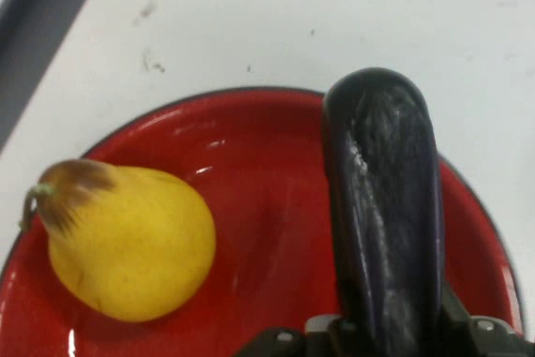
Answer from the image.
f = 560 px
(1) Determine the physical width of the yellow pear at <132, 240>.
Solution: 97 mm.
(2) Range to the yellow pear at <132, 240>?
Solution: 256 mm.
